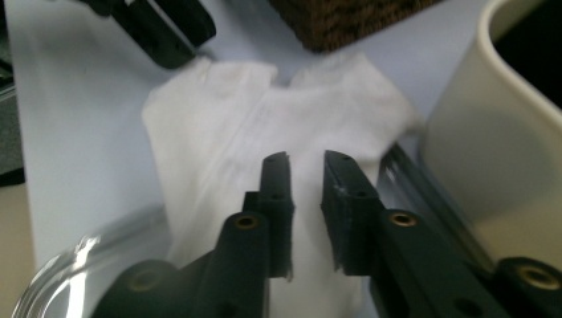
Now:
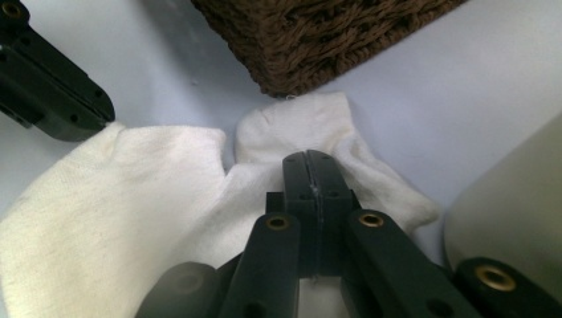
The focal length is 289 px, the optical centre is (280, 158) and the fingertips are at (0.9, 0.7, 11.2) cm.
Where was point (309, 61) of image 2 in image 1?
[339, 26]
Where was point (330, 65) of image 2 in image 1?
[353, 31]
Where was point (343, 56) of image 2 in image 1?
[363, 25]
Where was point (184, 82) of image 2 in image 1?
[246, 39]
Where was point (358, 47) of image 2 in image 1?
[374, 19]
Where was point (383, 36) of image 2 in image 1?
[393, 13]
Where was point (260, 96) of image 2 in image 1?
[302, 51]
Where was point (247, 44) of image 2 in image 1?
[296, 12]
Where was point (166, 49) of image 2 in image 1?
[232, 15]
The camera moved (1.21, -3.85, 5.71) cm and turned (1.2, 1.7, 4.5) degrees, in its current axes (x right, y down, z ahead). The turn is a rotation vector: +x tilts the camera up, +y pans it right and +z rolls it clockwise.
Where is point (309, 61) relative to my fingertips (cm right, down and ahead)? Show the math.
In image 1: (339, 26)
Lens distortion: small
With the camera's turn undone = (339, 26) rotated by (-1.2, -1.7, -4.5) degrees = (319, 30)
Parallax in y = 30 − 61 = -31 px
Pixels from centre = 30 − 158 = -128 px
Depth = (focal length × move down − pixels from centre × move ahead) ÷ parallax = (289 × (-3.85) − (-128) × 5.71) ÷ (-31) = (-1112.65 − (-730.88)) ÷ (-31) = -381.77 ÷ (-31) = 12.3 cm
Right of the camera = (x − centre x) × depth ÷ focal length = (309 − 280) × 12.3 ÷ 289 = 1.2 cm
Down from the camera = (y − centre y) × depth ÷ focal length = (61 − 158) × 12.3 ÷ 289 = -4.1 cm
Offset = (right, down, depth) − fingertips = (1.2, -4.1, 12.3) − (0.9, 0.7, 11.2) = (0.3, -4.8, 1.1) cm
Between the fingers? no
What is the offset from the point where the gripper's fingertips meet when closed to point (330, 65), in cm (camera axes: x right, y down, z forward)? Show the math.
In image 1: (353, 31)
Lens distortion: small
With the camera's turn undone = (353, 31) rotated by (-1.2, -1.7, -4.5) degrees = (334, 34)
Parallax in y = 34 − 65 = -31 px
Pixels from centre = 34 − 158 = -124 px
Depth = (focal length × move down − pixels from centre × move ahead) ÷ parallax = (289 × (-3.85) − (-124) × 5.71) ÷ (-31) = (-1112.65 − (-708.04)) ÷ (-31) = -404.61 ÷ (-31) = 13.1 cm
Right of the camera = (x − centre x) × depth ÷ focal length = (330 − 280) × 13.1 ÷ 289 = 2.3 cm
Down from the camera = (y − centre y) × depth ÷ focal length = (65 − 158) × 13.1 ÷ 289 = -4.2 cm
Offset = (right, down, depth) − fingertips = (2.3, -4.2, 13.1) − (0.9, 0.7, 11.2) = (1.4, -4.9, 1.9) cm
Between the fingers? no
